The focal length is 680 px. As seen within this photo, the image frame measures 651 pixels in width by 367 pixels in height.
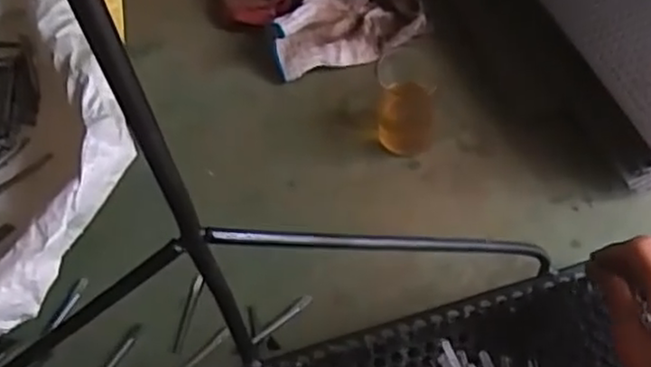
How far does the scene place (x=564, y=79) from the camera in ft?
1.903

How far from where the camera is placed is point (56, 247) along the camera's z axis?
529mm

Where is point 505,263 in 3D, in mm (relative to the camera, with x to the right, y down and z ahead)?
(149, 67, 549)

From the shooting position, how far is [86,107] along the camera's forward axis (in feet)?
1.947

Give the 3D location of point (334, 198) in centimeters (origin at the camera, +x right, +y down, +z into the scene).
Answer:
(0.9, 1.5, 60.0)

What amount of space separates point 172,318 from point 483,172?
0.297 m

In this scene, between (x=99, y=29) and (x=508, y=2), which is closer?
(x=99, y=29)

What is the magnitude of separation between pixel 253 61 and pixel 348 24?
0.336 ft

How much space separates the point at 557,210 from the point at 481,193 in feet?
0.221

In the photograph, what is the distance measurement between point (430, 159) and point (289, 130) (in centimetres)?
13.4

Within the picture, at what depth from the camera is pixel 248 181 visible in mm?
613

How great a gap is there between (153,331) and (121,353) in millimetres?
30

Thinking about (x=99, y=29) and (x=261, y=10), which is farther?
(x=261, y=10)

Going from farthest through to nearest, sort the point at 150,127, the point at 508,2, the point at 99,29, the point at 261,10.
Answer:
the point at 261,10
the point at 508,2
the point at 150,127
the point at 99,29

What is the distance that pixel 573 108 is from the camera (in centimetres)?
57.7

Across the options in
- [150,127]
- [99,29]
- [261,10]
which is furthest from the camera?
[261,10]

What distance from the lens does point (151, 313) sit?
550 millimetres

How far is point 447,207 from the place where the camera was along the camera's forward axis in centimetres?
59.2

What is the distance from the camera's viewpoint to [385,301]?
1.800 feet

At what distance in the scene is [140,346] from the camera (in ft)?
1.782

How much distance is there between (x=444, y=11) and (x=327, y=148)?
0.612ft

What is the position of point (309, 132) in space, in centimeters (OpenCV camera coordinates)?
(-1.3, -4.5, 64.6)
